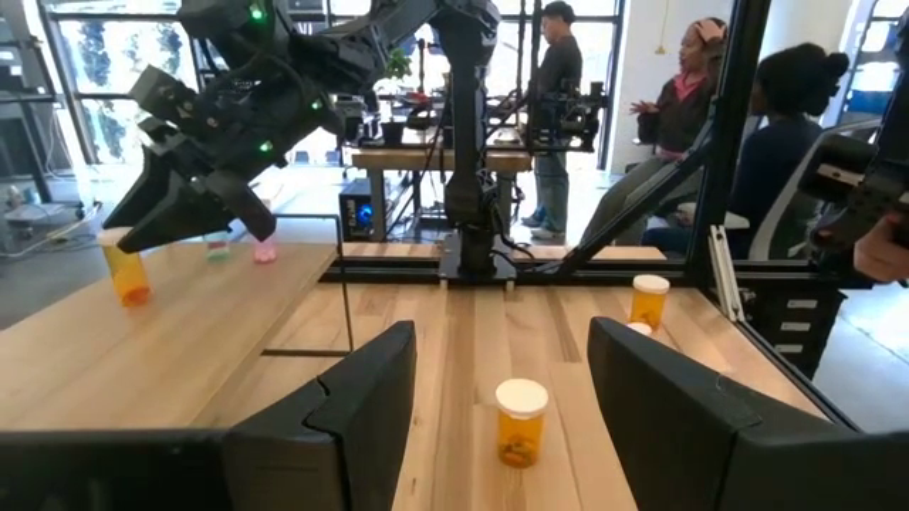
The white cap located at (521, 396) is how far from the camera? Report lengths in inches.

About 15.8 inches.

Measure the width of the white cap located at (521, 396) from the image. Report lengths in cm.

Around 4.3 centimeters across.

